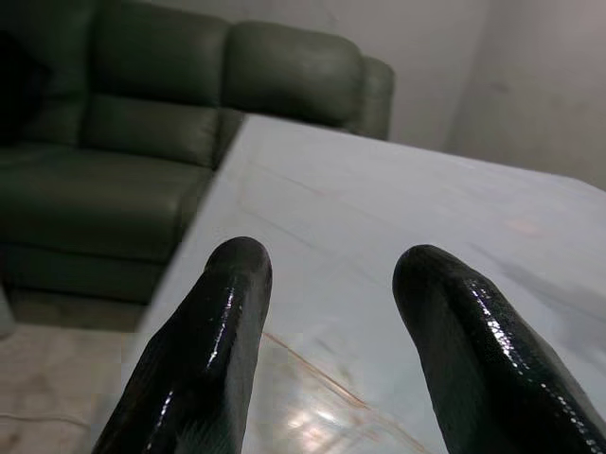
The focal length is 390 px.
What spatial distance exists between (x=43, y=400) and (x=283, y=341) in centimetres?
90.6

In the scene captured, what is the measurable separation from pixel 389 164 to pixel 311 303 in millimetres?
503

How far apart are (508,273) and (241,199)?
0.914ft

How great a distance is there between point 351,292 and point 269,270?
0.193 metres

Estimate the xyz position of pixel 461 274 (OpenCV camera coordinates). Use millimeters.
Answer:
(32, 10, 78)

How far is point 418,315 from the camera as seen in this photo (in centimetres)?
9.1

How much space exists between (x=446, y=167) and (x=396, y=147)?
0.361ft

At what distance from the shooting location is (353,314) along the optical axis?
10.38 inches

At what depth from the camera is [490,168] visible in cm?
78.8

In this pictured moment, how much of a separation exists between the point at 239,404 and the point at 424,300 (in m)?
0.046

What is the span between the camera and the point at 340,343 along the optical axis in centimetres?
23.6

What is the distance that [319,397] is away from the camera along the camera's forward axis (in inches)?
7.82

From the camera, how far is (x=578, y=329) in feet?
0.985

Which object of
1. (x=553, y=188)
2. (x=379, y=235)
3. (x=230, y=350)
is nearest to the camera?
(x=230, y=350)

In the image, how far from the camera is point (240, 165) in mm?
510

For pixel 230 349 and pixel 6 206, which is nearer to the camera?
pixel 230 349

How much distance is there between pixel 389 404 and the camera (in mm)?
202

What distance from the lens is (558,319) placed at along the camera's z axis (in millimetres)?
308

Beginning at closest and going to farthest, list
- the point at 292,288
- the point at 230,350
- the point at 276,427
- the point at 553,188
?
1. the point at 230,350
2. the point at 276,427
3. the point at 292,288
4. the point at 553,188

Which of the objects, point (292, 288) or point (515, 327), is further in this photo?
point (292, 288)

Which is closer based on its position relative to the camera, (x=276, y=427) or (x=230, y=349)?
(x=230, y=349)

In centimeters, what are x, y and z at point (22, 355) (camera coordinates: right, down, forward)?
(-69.5, 31.5, 92.4)

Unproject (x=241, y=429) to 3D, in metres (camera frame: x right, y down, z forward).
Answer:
(-0.013, 0.040, 0.075)
